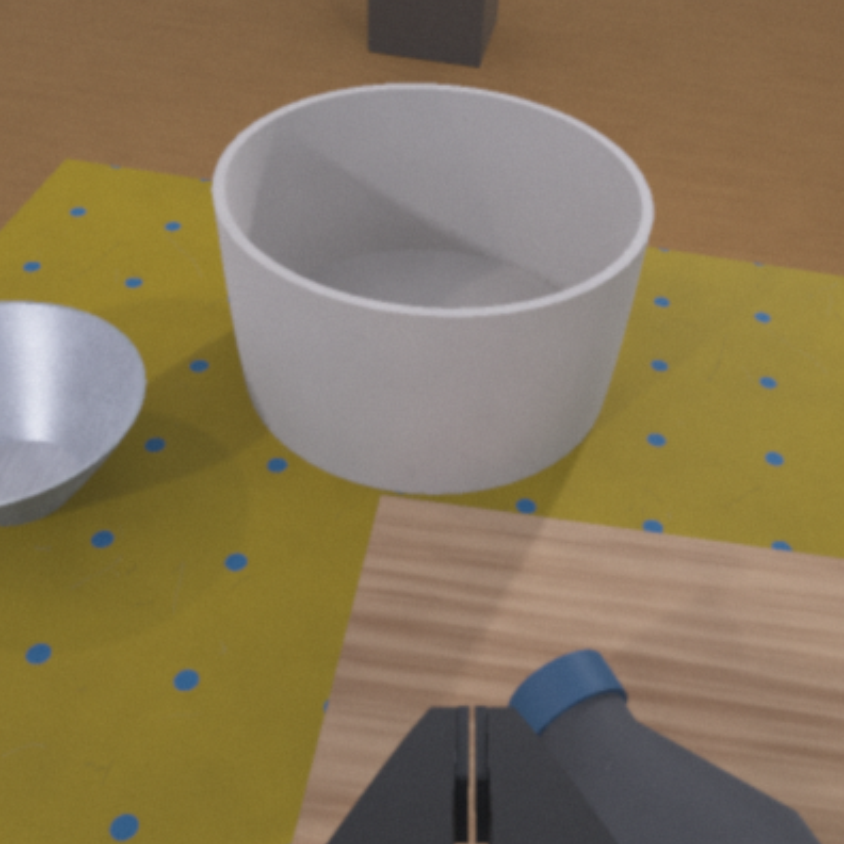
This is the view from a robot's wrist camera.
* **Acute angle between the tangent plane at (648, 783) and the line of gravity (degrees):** 63
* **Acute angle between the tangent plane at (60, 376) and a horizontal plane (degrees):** 53
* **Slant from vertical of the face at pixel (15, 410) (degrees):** 38
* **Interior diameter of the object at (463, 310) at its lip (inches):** 5.8
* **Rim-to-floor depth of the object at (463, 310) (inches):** 2.9
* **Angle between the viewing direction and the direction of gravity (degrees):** 47
